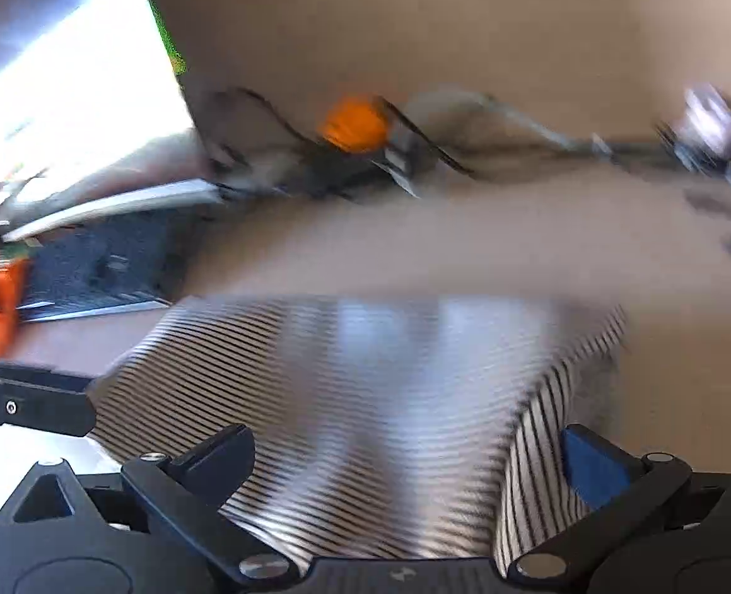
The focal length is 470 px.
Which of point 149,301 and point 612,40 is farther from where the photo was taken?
point 149,301

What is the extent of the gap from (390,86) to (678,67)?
268 millimetres

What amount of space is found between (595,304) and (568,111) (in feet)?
0.683

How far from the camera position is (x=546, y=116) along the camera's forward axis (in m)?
0.369

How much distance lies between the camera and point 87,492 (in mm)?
70

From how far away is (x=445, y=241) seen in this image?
34.6 centimetres

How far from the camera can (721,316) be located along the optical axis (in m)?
0.208

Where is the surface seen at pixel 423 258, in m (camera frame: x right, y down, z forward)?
(0.042, -0.028, 0.340)

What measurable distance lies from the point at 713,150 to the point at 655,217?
0.090m

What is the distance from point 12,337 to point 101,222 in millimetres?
265

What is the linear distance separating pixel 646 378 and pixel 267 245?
347 millimetres

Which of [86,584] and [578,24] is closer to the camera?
[86,584]

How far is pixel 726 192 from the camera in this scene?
26.8 centimetres

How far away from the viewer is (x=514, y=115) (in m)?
0.373

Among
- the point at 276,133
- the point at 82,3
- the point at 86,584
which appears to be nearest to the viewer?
the point at 86,584

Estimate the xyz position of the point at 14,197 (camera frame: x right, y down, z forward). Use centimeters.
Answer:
(-57.4, -16.8, 59.7)

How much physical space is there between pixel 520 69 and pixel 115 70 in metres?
0.345

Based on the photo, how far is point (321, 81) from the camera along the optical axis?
46.1 centimetres

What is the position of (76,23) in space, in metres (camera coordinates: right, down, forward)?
(-0.255, -0.238, 0.300)

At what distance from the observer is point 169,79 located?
0.996ft

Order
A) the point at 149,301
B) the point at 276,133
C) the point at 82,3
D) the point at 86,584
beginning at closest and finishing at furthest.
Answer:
the point at 86,584 → the point at 82,3 → the point at 149,301 → the point at 276,133

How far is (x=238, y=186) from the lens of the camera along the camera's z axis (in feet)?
1.714

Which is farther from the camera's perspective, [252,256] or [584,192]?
[252,256]
